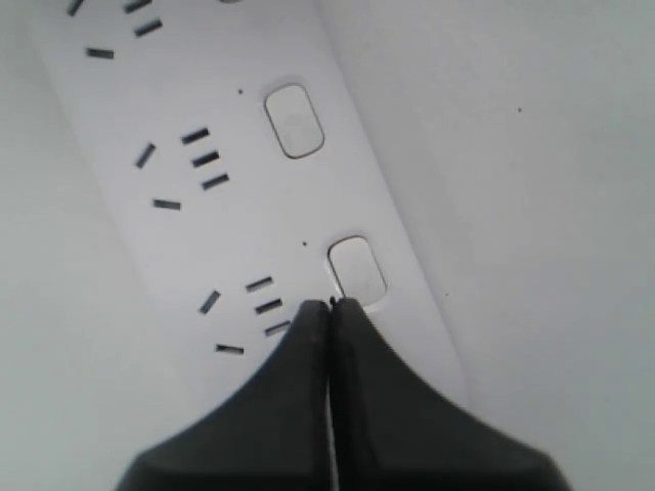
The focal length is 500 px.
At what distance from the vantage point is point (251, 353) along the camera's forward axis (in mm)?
149

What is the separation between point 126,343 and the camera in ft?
0.525

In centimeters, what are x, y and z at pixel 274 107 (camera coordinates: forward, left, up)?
(14.0, 1.4, 3.2)

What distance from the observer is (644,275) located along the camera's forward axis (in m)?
0.150

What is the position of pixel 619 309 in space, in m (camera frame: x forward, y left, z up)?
(0.151, -0.087, -0.026)

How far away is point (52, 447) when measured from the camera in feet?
0.539

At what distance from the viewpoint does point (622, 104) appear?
146 mm

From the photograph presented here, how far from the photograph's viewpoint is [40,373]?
0.163 meters

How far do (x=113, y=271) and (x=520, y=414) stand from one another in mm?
134

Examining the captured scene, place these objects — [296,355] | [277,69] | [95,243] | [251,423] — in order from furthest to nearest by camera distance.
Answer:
[95,243] > [277,69] > [296,355] > [251,423]

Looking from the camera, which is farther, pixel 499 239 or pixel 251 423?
pixel 499 239

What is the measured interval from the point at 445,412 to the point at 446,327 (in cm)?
8.6

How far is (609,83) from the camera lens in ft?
0.476

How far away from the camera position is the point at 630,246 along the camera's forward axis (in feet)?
0.490

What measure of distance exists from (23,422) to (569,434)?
17.3cm

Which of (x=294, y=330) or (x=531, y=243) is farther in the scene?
(x=531, y=243)

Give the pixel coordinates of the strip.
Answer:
(155, 102)
